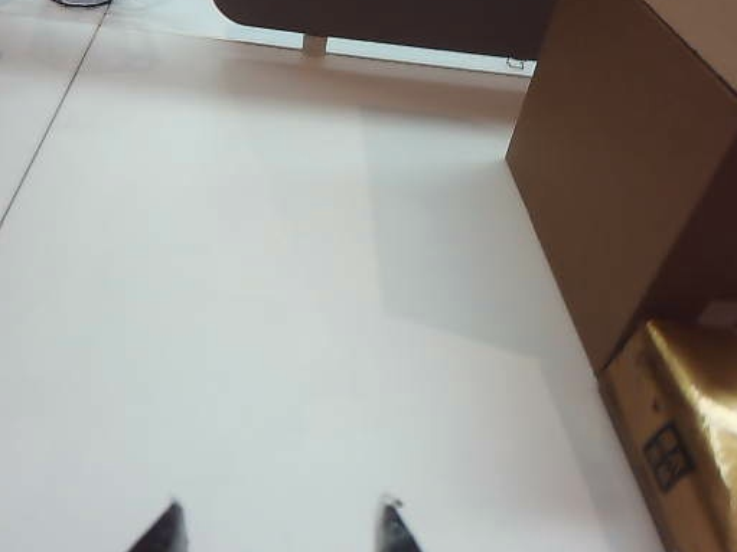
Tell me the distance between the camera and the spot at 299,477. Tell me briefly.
Roughly 30.5 cm.
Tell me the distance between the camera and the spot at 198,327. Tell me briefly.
Roughly 36.2 cm.
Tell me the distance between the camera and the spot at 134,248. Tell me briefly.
Roughly 40.0 cm.
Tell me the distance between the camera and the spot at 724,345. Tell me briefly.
Roughly 33.0 cm.
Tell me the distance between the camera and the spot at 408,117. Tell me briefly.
Roughly 59.0 cm.
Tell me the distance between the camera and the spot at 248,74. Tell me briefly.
Roughly 60.0 cm.
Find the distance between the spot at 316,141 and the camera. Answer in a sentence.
The camera is 53.2 cm from the spot at 316,141.
